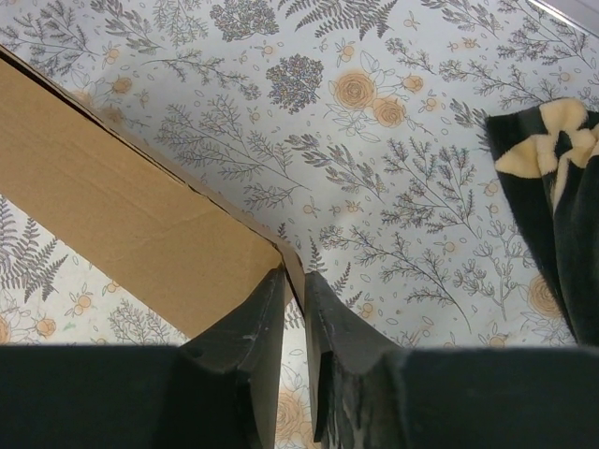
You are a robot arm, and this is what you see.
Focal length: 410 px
### How far back from the lens is the spot at pixel [407, 35]? Tell me briefly.
Close to 40.8 cm.

### Say which is more distant from the camera: the spot at pixel [76, 261] or the spot at pixel [226, 267]. Answer in a sentence.
The spot at pixel [76, 261] lies farther out.

### Are the camera and the spot at pixel [324, 79] more than 60 cm apart?
no

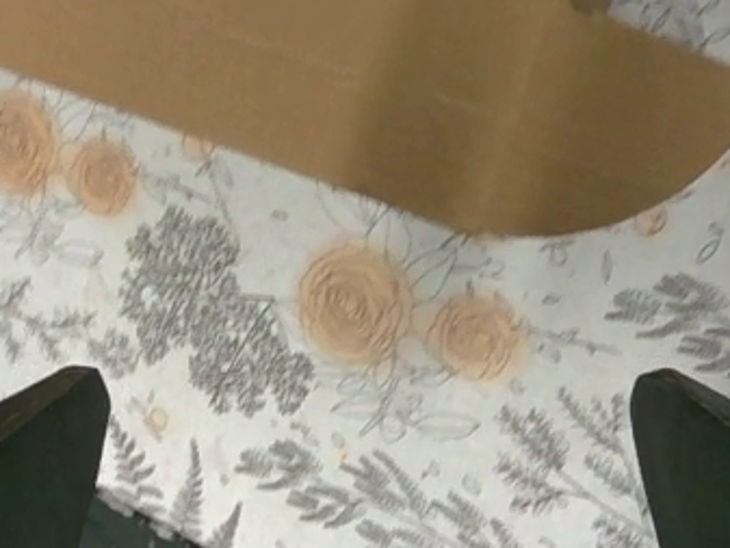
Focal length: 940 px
### How far back from the lens is the spot at pixel [163, 284]? Tell me briefly.
Close to 33.6 cm.

### Are the camera and the spot at pixel [497, 542] more than 20 cm apart?
yes

